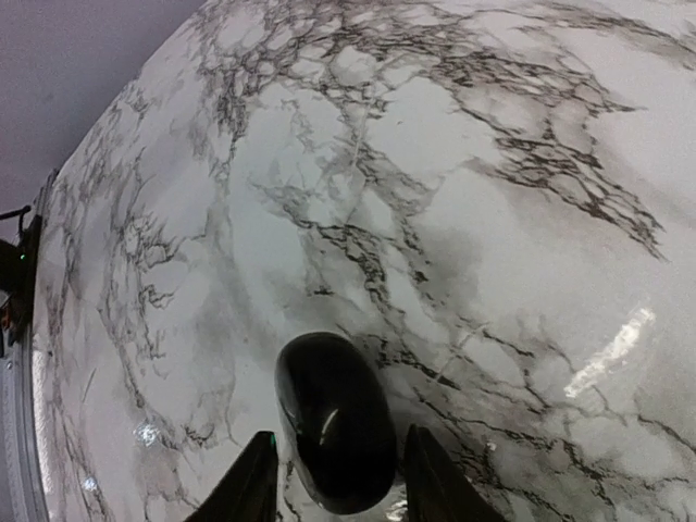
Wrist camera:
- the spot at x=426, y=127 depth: 14.1 cm.
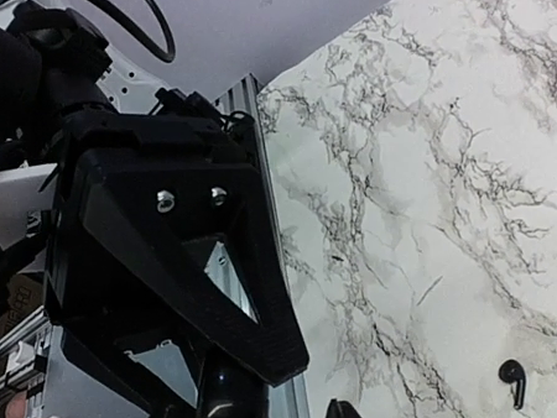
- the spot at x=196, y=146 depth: 14.9 cm.
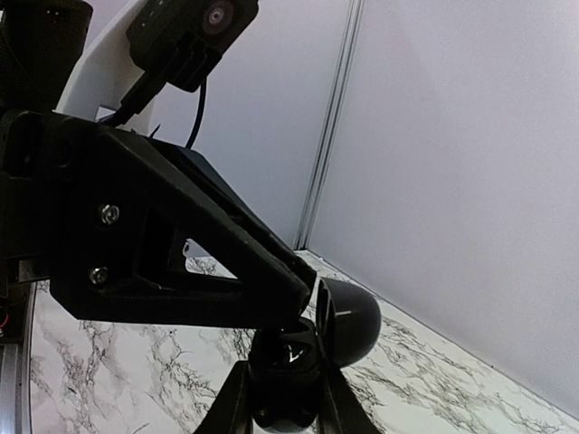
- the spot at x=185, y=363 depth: 38.1 cm.
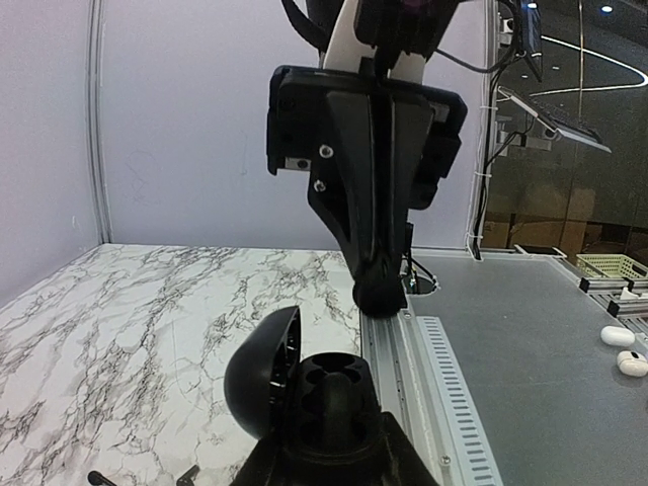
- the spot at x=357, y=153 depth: 13.0 cm.
